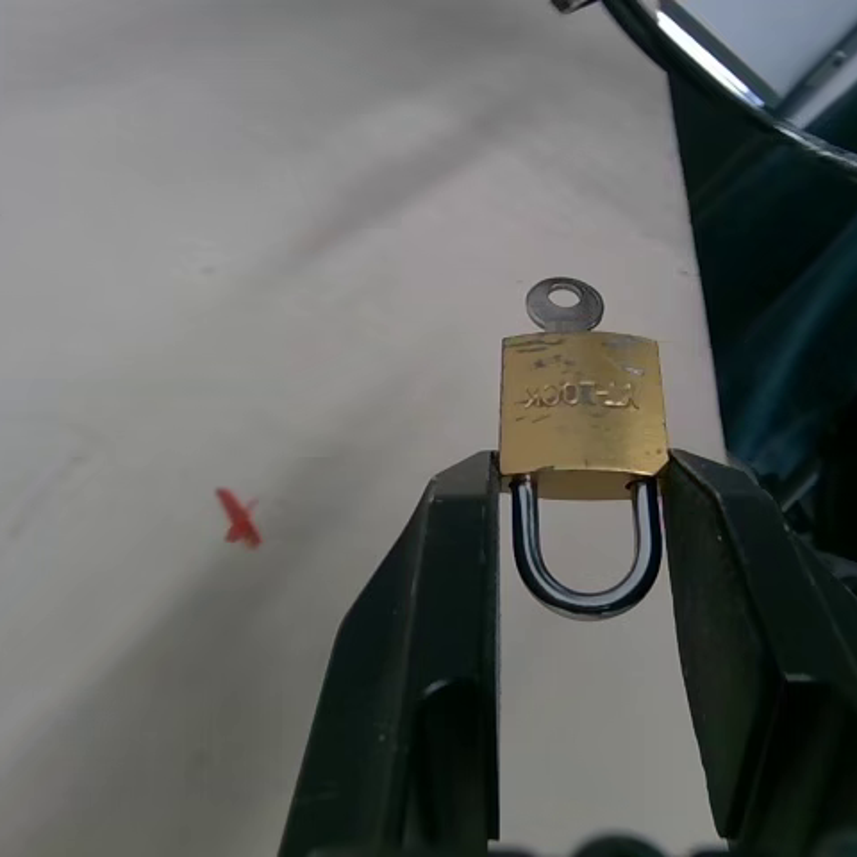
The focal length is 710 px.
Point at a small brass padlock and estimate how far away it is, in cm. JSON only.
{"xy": [581, 391], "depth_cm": 9.6}
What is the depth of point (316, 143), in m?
0.232
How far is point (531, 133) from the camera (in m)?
0.302
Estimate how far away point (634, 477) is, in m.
0.092
